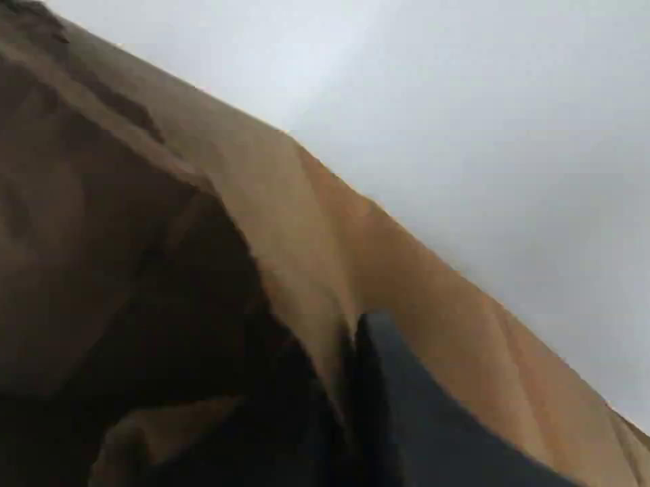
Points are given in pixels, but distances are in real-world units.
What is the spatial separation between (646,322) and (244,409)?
260 millimetres

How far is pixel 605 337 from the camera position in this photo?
290 mm

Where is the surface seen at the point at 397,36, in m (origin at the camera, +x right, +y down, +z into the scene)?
(0.047, -0.134, 0.388)

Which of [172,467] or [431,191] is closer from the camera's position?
[172,467]

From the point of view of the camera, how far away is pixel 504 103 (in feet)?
1.143

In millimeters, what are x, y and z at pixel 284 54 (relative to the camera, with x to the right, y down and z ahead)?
(-27, -129, 410)

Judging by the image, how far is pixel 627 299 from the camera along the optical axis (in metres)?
0.290

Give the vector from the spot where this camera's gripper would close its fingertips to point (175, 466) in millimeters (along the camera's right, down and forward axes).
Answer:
(-21, 0, -56)

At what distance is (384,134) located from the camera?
370 millimetres

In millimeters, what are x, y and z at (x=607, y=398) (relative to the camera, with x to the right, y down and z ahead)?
(132, 72, 283)

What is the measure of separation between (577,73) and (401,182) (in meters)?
0.115

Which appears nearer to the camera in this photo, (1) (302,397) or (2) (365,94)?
(1) (302,397)

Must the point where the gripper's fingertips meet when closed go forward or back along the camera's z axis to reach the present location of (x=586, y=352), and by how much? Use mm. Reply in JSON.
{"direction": "forward", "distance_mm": 171}

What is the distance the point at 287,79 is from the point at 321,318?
31.9 cm

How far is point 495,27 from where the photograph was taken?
0.365 metres

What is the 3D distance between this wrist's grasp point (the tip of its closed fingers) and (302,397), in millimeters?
39

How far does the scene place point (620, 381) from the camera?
0.927ft

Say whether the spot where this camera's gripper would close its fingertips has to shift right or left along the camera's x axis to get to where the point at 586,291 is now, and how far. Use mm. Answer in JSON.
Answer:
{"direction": "right", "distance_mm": 124}

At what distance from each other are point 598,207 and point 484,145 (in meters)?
0.072

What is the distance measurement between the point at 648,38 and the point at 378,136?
15.7 cm

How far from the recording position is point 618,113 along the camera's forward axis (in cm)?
31.7

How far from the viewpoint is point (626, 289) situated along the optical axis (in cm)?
29.2

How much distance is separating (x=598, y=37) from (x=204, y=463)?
1.135ft

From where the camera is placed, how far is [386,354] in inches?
3.81

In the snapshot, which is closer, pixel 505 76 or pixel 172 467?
pixel 172 467
